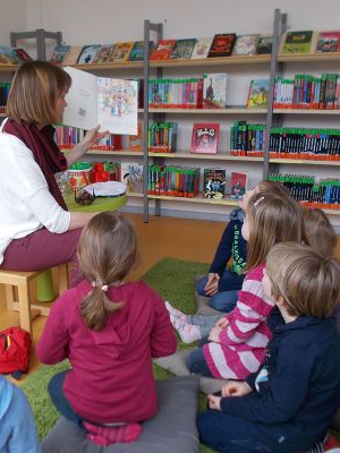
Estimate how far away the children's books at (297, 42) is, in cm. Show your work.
Opposite edges: (283, 41), (312, 41)
Physical size ≈ 23.5 cm
Size in pixels = 312 − 283 = 29 px
Focal length ≈ 510 px
Depth = focal length × physical size ÷ size in pixels = 510 × 23.5 ÷ 29 = 413.3 cm
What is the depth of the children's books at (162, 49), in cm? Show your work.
Opposite edges: (150, 59), (175, 40)
Physical size ≈ 29.0 cm
Size in pixels = √((175 − 150)² + (59 − 40)²) = 31 px
Depth = focal length × physical size ÷ size in pixels = 510 × 29.0 ÷ 31 = 477.1 cm
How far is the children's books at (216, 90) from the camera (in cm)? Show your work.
Opposite edges: (215, 73), (215, 108)
Physical size ≈ 31.3 cm
Size in pixels = 108 − 73 = 35 px
Depth = focal length × physical size ÷ size in pixels = 510 × 31.3 ÷ 35 = 456.1 cm
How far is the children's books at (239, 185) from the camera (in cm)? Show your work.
Opposite edges: (238, 171), (238, 199)
Physical size ≈ 25.5 cm
Size in pixels = 199 − 171 = 28 px
Depth = focal length × physical size ÷ size in pixels = 510 × 25.5 ÷ 28 = 464.5 cm
